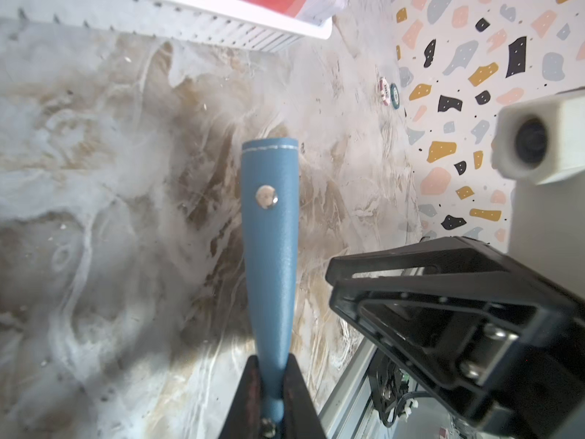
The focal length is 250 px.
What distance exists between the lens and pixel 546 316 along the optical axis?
0.339 ft

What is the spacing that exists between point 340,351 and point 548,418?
15.5 centimetres

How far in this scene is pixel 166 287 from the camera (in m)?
0.112

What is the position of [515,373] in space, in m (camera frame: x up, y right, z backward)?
(-0.062, 0.096, -0.112)

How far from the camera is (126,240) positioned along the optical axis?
100mm

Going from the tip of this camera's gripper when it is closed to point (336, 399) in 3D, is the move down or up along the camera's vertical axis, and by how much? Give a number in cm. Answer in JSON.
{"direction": "down", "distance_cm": 10.2}

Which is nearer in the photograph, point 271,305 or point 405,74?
point 271,305

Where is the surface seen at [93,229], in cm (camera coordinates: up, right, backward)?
(-0.4, -8.0, -9.1)

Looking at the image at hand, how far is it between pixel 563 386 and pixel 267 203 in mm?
130

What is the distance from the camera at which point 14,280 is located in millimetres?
73

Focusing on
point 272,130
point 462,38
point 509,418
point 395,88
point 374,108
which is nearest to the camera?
point 509,418

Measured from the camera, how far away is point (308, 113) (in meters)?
0.228

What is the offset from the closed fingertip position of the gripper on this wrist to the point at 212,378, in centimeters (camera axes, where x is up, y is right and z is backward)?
(-2.6, -3.4, -3.5)

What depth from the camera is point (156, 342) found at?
0.347 ft

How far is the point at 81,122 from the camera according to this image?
0.092 metres

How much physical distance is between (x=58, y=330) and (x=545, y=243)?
211 millimetres

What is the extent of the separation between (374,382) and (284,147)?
0.980 ft

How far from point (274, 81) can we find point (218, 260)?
0.135m

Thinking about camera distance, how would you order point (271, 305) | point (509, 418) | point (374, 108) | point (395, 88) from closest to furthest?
point (271, 305), point (509, 418), point (374, 108), point (395, 88)

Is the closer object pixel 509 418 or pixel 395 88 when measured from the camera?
pixel 509 418

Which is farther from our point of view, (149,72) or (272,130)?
(272,130)

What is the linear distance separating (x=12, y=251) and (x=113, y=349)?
1.91 inches

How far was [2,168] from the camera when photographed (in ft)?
0.241

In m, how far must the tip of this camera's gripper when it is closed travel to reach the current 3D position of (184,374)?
0.053

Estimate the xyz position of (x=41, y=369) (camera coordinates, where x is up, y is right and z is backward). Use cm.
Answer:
(-4.8, -8.7, -7.5)

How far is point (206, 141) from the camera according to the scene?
138 millimetres

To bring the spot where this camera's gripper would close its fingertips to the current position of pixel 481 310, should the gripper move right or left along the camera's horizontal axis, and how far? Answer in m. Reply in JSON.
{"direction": "right", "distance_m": 0.088}
